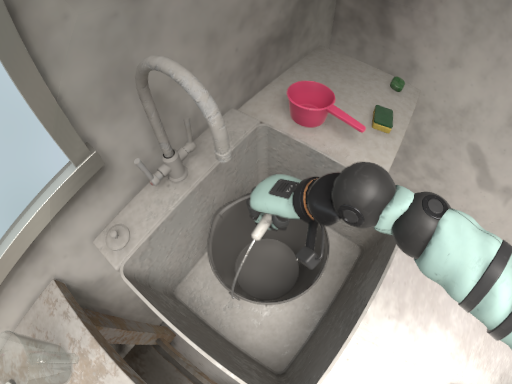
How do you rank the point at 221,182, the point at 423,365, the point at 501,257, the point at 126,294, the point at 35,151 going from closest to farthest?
the point at 501,257, the point at 35,151, the point at 221,182, the point at 126,294, the point at 423,365

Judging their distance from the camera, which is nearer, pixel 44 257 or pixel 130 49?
pixel 130 49

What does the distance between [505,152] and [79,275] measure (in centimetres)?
175.9

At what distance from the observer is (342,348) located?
1.407 ft

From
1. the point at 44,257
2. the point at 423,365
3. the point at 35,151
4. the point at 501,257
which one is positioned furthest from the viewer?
the point at 423,365

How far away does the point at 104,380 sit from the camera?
37.1cm

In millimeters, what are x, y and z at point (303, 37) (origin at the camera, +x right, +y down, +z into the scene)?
(188, -611, 905)

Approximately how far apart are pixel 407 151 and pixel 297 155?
0.943 metres

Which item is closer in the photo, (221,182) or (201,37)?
(201,37)

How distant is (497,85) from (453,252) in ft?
3.640

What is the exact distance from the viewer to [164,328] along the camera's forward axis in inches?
44.29

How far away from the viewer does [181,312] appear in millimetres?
636

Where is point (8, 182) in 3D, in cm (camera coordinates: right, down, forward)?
(-41.7, -1.6, 30.3)

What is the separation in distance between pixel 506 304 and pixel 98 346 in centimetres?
64.3

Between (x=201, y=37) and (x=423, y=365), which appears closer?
(x=201, y=37)

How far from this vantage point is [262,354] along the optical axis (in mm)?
684

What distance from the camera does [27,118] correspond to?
0.957 feet

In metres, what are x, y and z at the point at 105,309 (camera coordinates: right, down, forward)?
(-0.513, 0.400, 0.732)

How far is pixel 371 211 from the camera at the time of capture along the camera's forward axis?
251mm

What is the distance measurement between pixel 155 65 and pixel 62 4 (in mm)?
196

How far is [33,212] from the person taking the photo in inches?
13.70

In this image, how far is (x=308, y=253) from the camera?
0.993 feet

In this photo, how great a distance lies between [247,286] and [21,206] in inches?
25.56
